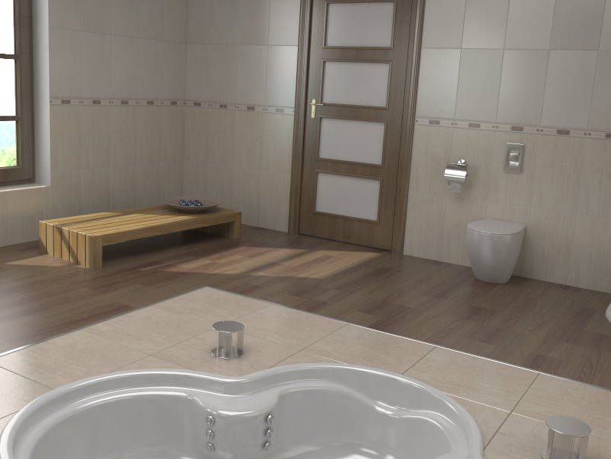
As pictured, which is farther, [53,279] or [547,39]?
[547,39]

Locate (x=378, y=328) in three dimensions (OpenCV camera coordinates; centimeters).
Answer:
(39, 53, 365)

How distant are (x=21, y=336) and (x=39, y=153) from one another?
229 centimetres

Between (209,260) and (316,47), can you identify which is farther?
(316,47)

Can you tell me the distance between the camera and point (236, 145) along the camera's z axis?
6.02m

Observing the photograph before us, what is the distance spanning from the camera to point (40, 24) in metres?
4.92

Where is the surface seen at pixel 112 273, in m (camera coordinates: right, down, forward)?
(-1.24, 0.29, 4.34)

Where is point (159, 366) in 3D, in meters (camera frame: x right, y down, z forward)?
(-0.64, 0.60, 2.99)

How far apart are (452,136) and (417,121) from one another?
0.29 m

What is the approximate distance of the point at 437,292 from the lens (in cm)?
438

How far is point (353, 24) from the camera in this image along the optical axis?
5302 millimetres

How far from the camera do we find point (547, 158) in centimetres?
467

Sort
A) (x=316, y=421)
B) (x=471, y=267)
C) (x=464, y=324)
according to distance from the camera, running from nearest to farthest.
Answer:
(x=316, y=421) → (x=464, y=324) → (x=471, y=267)

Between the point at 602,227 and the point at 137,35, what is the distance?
3.89 meters

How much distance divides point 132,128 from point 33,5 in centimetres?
126

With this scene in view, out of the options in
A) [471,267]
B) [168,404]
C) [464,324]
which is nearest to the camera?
[168,404]

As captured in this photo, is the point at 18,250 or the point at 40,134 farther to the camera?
the point at 40,134

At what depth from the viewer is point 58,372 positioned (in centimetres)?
286

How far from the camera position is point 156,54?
5.85 metres

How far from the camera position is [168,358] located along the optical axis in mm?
3087

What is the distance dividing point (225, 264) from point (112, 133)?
169 centimetres

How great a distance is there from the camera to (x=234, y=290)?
13.6 ft

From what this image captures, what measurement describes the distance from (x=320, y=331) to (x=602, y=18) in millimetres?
2742
